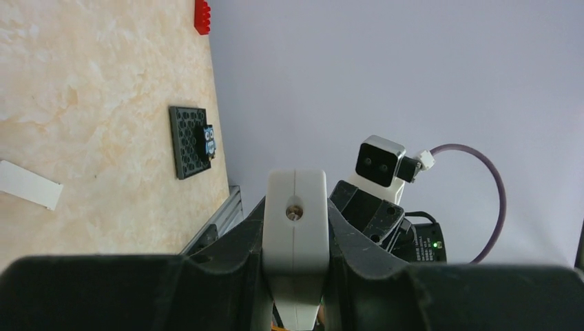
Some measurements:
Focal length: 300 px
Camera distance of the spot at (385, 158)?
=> 29.5 centimeters
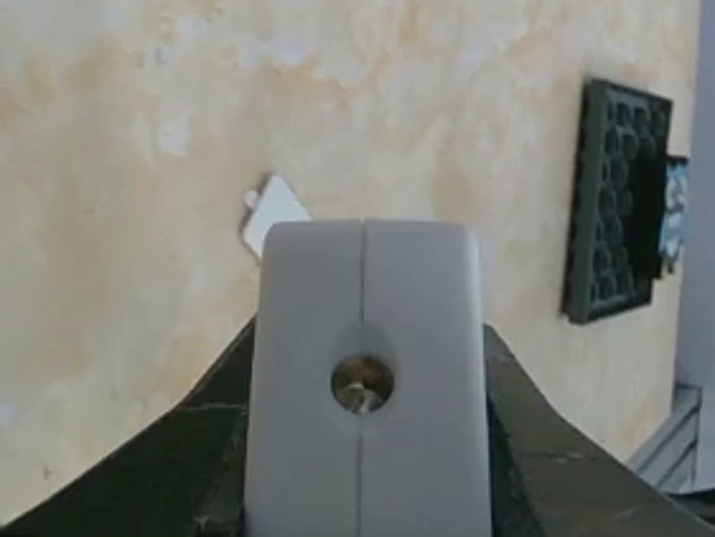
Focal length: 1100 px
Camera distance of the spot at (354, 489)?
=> 8.9 centimeters
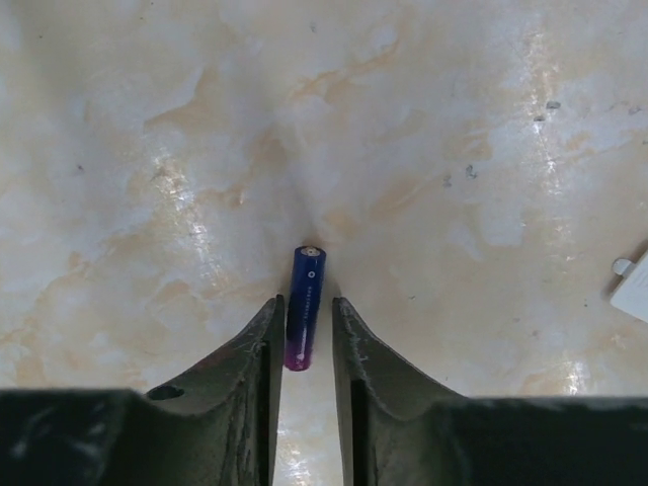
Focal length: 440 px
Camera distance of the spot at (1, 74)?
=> 13.1 centimeters
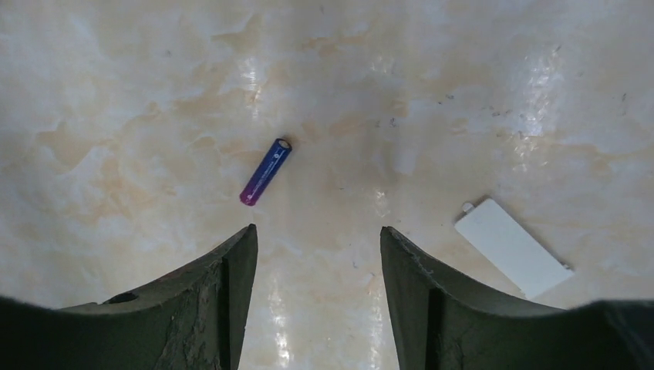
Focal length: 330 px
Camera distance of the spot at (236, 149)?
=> 18.8 centimeters
